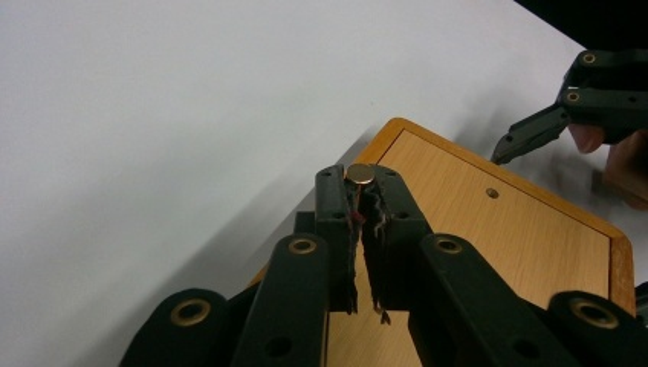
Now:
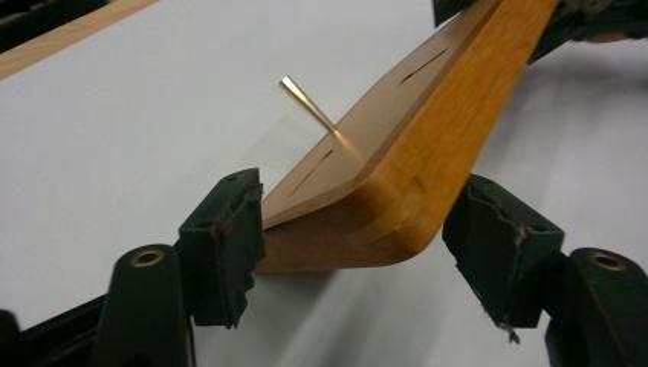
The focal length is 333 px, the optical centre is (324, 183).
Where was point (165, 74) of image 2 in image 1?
[75, 26]
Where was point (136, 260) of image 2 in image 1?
on the gripper
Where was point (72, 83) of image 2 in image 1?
out of view
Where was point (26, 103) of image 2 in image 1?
out of view
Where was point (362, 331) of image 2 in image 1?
out of view
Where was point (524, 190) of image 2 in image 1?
hidden
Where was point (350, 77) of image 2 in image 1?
[361, 119]
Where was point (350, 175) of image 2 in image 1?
moved
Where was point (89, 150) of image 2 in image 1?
out of view
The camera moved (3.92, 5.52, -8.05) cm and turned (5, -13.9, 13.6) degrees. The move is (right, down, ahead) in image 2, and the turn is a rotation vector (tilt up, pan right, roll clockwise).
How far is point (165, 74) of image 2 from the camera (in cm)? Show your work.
In image 1: (75, 26)
Lens distortion: small
Corrected for the turn = (75, 26) rotated by (-5, 13.9, -13.6) degrees = (167, 122)
Disparity in y = 122 - 74 = 48 px
Pixels from centre = 122 - 183 = -61 px
Depth = (focal length * move down - pixels from centre * move ahead) / disparity = (333 * 5.52 - (-61) * (-8.05)) / 48 = (1838.16 - 491.05) / 48 = 1347.11 / 48 = 28.1 cm
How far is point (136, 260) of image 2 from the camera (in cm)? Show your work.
In image 1: it moves with the camera, so can't triangulate
Depth by eye ≈ 6.7 cm
